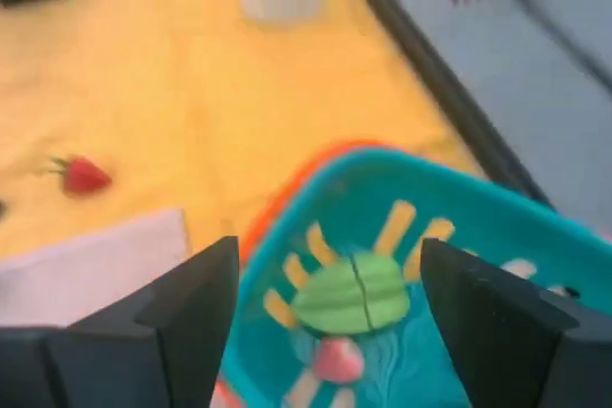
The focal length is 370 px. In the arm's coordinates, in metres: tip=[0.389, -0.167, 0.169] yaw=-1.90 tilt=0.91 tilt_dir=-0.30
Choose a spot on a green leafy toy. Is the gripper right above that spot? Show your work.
Green leafy toy: at (353, 292)
Where the gripper would land: (314, 360)
Offset right in the picture ≈ 0.026 m
Offset up in the picture ≈ 0.036 m
Picture right, in the arm's axes = (cos(yaw), sin(yaw)) = (cos(-1.90), sin(-1.90)) = (-0.323, -0.946)
Picture up, in the arm's axes = (-sin(yaw), cos(yaw)) = (0.946, -0.323)
Move = offset right * picture right + offset up * picture up = 0.026 * (-0.323, -0.946) + 0.036 * (0.946, -0.323) = (0.026, -0.036) m
Goal = tip + move = (0.389, -0.167) + (0.026, -0.036) = (0.415, -0.203) m
Distance to move = sqrt(0.026^2 + (-0.036)^2) = 0.044 m
Lined up (within 0.02 m)? 0.044 >= 0.02, so no
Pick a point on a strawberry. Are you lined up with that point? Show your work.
Strawberry: at (84, 173)
Where the gripper would land: (314, 360)
Offset right in the picture ≈ -0.190 m
Offset up in the picture ≈ 0.140 m
Picture right, in the arm's axes = (cos(yaw), sin(yaw)) = (cos(-1.90), sin(-1.90)) = (-0.323, -0.946)
Picture up, in the arm's axes = (-sin(yaw), cos(yaw)) = (0.946, -0.323)
Move = offset right * picture right + offset up * picture up = -0.190 * (-0.323, -0.946) + 0.140 * (0.946, -0.323) = (0.194, 0.135) m
Goal = tip + move = (0.389, -0.167) + (0.194, 0.135) = (0.583, -0.032) m
Distance to move = sqrt(0.194^2 + 0.135^2) = 0.236 m
Lined up (within 0.02 m)? 0.236 >= 0.02, so no
